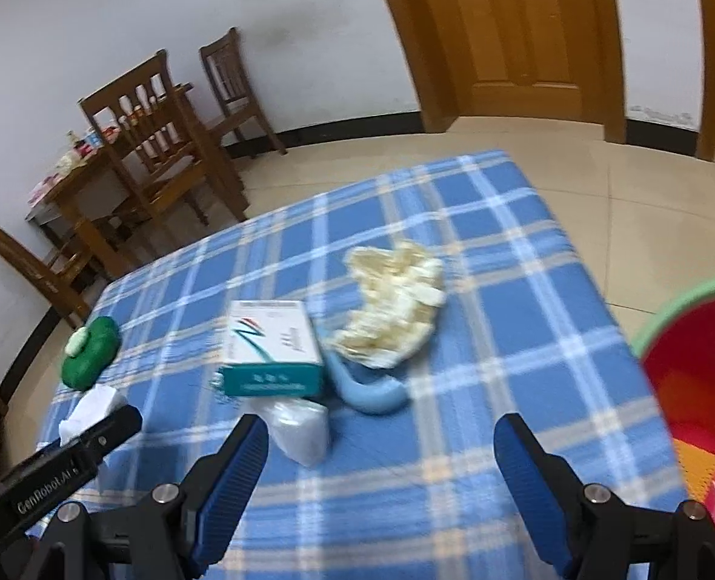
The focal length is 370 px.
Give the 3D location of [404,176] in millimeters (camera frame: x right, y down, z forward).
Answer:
(46, -115, 363)

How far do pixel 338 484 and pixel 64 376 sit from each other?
1.170 feet

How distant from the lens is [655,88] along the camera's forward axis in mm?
973

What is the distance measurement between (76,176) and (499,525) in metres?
1.596

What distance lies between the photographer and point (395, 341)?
0.196m

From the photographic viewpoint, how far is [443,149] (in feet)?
5.304

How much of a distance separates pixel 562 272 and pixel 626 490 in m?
0.140

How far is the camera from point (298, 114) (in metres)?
2.096

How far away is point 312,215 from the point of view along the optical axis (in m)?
0.368

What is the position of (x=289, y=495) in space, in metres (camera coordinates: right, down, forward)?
(-0.037, 0.108, 0.173)

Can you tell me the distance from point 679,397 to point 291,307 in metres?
0.374

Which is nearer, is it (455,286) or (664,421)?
(664,421)

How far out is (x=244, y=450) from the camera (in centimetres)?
9.3

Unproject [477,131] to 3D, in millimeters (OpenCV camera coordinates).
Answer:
(576, -791, 1648)

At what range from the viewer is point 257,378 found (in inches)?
6.67

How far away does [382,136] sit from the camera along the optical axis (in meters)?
1.948

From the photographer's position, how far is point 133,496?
203 millimetres

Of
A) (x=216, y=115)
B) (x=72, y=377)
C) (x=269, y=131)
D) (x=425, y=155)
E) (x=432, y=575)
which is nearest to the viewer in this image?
(x=432, y=575)

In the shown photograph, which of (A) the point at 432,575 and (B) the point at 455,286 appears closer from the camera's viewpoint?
(A) the point at 432,575

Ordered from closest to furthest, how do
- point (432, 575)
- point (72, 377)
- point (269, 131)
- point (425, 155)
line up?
point (432, 575) → point (72, 377) → point (425, 155) → point (269, 131)

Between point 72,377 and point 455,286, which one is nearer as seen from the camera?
point 455,286

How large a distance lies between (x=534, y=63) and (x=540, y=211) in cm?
167.9

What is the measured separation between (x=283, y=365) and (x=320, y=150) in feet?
6.974
